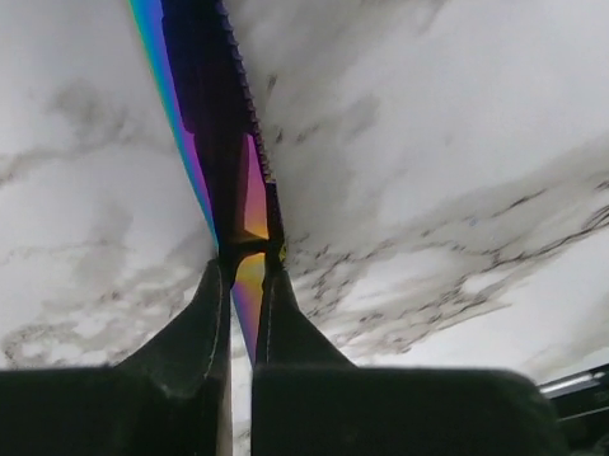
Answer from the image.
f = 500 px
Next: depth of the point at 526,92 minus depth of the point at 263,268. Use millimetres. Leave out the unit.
-32
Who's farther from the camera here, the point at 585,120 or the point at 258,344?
point at 585,120
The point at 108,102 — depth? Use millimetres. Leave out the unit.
103
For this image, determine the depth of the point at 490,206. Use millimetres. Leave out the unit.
131
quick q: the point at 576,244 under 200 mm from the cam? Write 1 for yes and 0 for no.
1
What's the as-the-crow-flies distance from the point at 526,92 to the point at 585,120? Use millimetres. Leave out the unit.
17
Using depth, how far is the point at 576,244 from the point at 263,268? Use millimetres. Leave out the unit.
89
